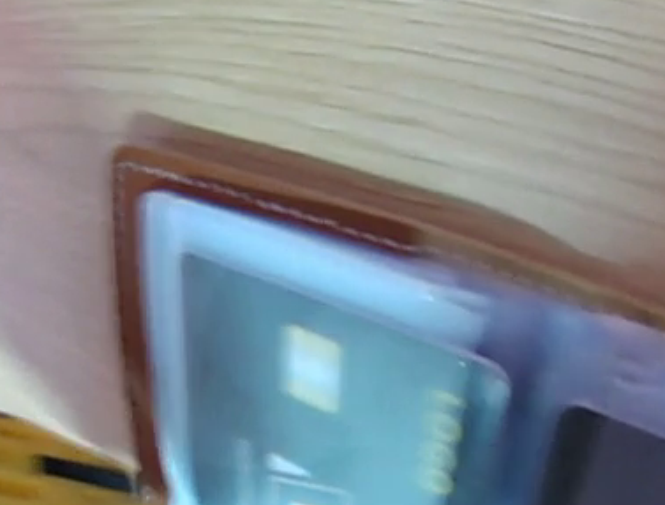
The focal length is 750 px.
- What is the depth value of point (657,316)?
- 0.080 metres
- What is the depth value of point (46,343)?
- 0.164 metres
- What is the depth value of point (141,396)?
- 0.145 metres
